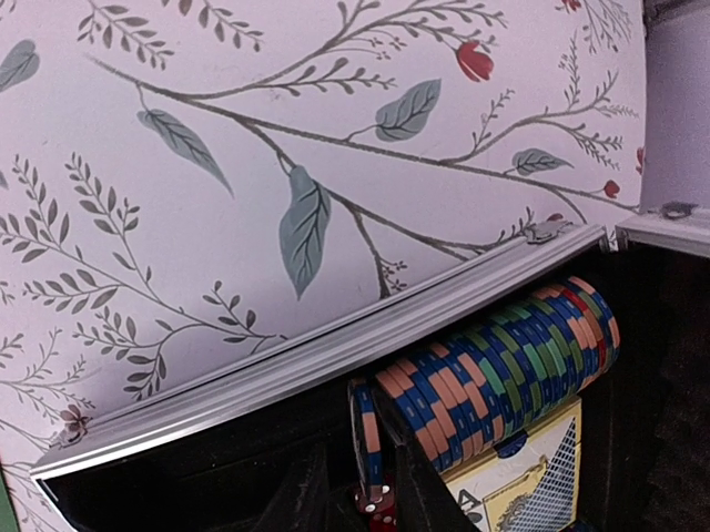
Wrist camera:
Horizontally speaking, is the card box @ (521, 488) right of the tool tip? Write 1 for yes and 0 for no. 1
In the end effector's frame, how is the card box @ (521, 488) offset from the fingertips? 6.2 cm to the right, 4.1 cm down and 0.7 cm forward
